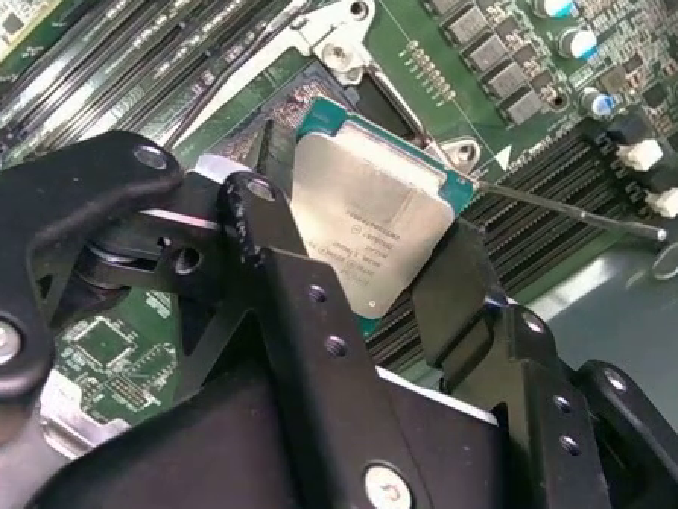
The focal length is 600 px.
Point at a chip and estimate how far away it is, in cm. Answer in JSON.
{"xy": [487, 55], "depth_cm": 17.6}
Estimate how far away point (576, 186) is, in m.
0.20
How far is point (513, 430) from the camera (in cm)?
8.9
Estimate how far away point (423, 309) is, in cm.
14.4
